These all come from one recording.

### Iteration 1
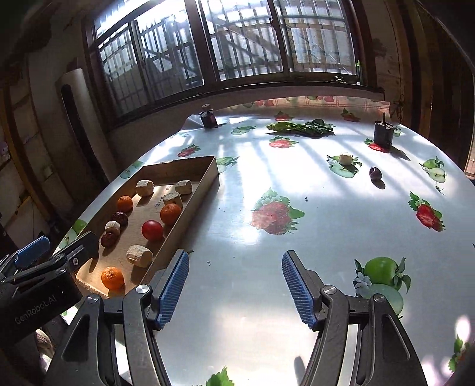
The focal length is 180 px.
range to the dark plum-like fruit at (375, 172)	9.5 in
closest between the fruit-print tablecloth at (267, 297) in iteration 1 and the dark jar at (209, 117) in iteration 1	the fruit-print tablecloth

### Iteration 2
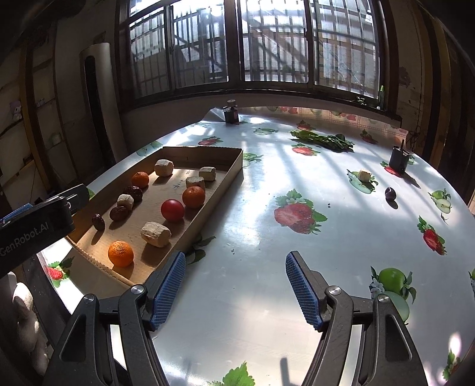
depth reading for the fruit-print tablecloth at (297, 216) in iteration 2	9.4 in
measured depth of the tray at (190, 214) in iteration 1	9.9 in
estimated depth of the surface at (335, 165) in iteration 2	14.1 in
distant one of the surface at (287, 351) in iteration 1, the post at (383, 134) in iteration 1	the post at (383, 134) in iteration 1
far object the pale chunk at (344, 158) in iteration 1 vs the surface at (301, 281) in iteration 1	the pale chunk at (344, 158) in iteration 1
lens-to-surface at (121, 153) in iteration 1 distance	68.5 in
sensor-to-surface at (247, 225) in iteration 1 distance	9.4 in
